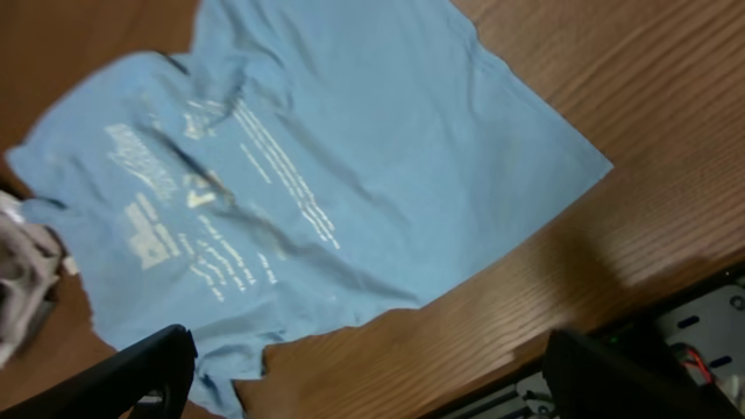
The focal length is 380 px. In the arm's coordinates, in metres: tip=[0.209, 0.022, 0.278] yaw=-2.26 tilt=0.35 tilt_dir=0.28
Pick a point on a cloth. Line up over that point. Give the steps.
Cloth: at (285, 176)
Going straight down, the gripper lands at: (457, 179)
Error right in the image ~ -0.189 m
Error up in the image ~ -0.007 m
Image right, in the arm's axes = (cos(yaw), sin(yaw)) = (cos(-2.26), sin(-2.26)) = (-0.636, -0.772)
Image up, in the arm's axes = (-sin(yaw), cos(yaw)) = (0.772, -0.636)
Move = error right * image right + error up * image up = -0.189 * (-0.636, -0.772) + (-0.007) * (0.772, -0.636) = (0.115, 0.150) m
Goal = tip + move = (0.209, 0.022) + (0.115, 0.150) = (0.324, 0.172) m
Length of the move = sqrt(0.115**2 + 0.150**2) = 0.189 m
Lined up before moving (within 0.02 m)? 0.189 >= 0.02, so no
